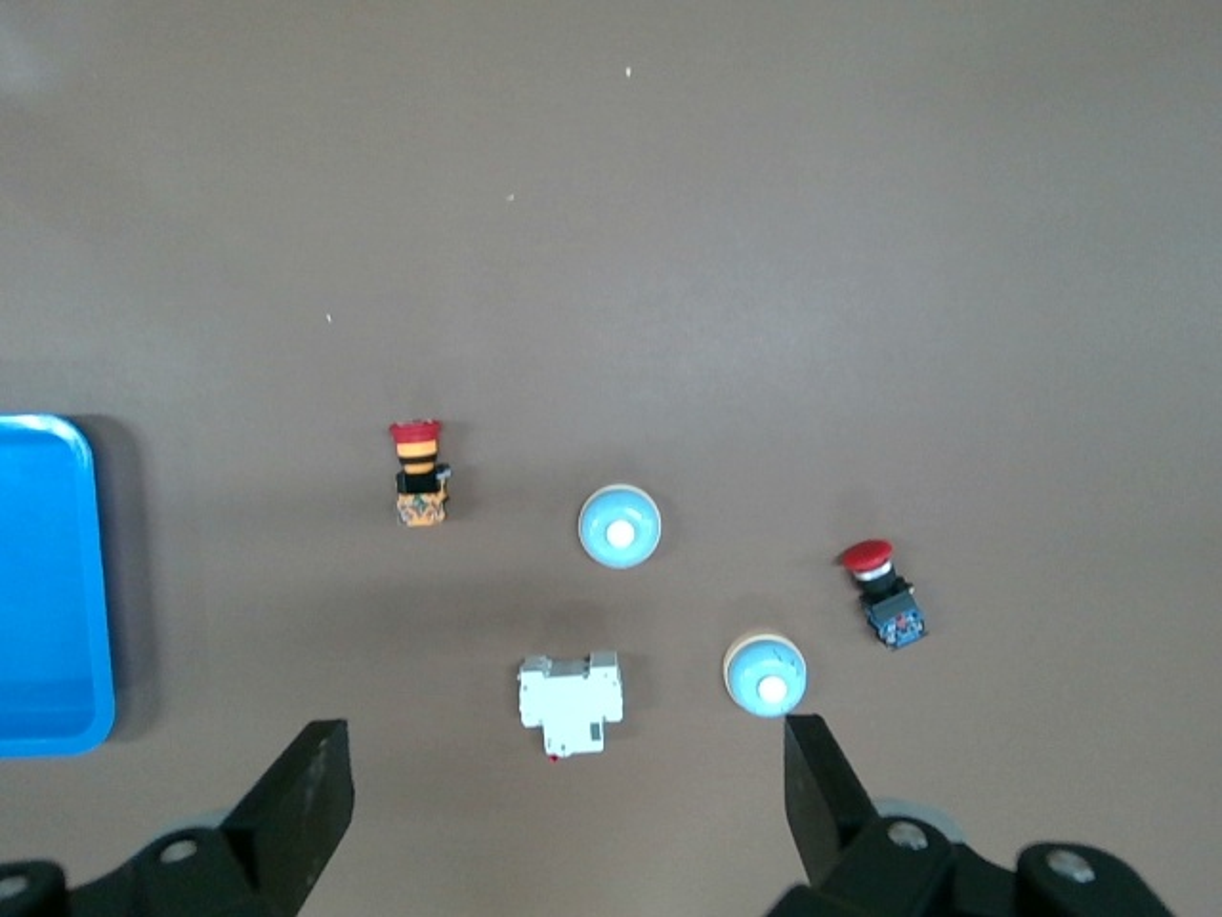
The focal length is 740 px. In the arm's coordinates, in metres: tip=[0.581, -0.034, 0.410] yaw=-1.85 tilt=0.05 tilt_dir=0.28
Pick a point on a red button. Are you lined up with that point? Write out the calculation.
Red button: pixel (867, 554)
Going straight down, the gripper lands at: (609, 503)
Offset right in the picture ~ 0.194 m
Offset up in the picture ~ -0.042 m
Picture right, in the arm's axes = (cos(yaw), sin(yaw)) = (cos(-1.85), sin(-1.85)) = (-0.276, -0.961)
Picture up, in the arm's axes = (-sin(yaw), cos(yaw)) = (0.961, -0.276)
Move = offset right * picture right + offset up * picture up = 0.194 * (-0.276, -0.961) + (-0.042) * (0.961, -0.276) = (-0.094, -0.175) m
New position = tip + move = (0.581, -0.034) + (-0.094, -0.175) = (0.487, -0.209) m
Distance to move = sqrt((-0.094)**2 + (-0.175)**2) = 0.199 m
Lined up (within 0.02 m)? 0.199 >= 0.02, so no
